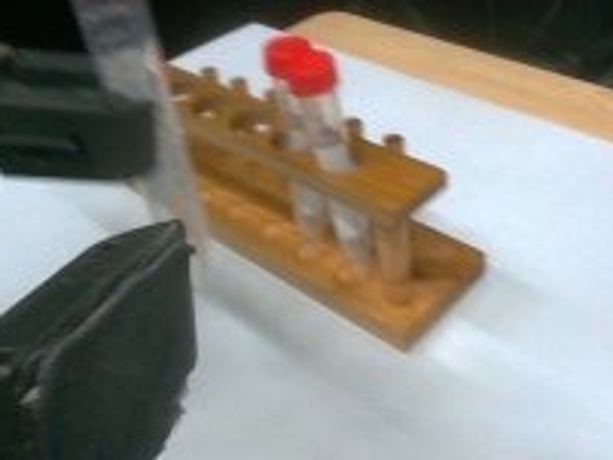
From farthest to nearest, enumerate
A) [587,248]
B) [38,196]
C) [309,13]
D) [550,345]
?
[309,13] > [38,196] > [587,248] > [550,345]

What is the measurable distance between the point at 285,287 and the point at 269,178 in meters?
0.08

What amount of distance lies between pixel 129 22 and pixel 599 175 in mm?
307

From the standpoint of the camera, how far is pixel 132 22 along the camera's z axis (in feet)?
0.57

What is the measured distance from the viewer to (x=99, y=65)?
181 millimetres

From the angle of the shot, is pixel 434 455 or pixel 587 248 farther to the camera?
pixel 587 248

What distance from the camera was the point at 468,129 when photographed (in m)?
0.45

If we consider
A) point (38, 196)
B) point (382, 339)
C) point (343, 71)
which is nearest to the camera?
point (382, 339)

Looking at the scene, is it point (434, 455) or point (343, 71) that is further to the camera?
point (343, 71)

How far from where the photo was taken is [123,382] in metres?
0.08

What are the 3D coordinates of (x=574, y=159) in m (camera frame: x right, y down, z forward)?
(0.171, -0.045, 0.402)

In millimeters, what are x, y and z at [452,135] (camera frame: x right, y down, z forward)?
(101, -65, 446)

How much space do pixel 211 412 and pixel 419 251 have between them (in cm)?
12.6

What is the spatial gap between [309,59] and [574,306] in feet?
0.57

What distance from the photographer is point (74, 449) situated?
2.71 inches

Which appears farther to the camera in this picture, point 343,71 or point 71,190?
point 343,71

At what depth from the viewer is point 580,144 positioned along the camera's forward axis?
0.41m

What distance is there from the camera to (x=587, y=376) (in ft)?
0.92

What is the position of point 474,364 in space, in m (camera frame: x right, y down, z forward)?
(0.078, 0.062, 0.299)

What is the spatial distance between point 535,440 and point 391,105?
29.2 centimetres

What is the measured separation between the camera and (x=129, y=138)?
0.601 ft

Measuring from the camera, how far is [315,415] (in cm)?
29.5
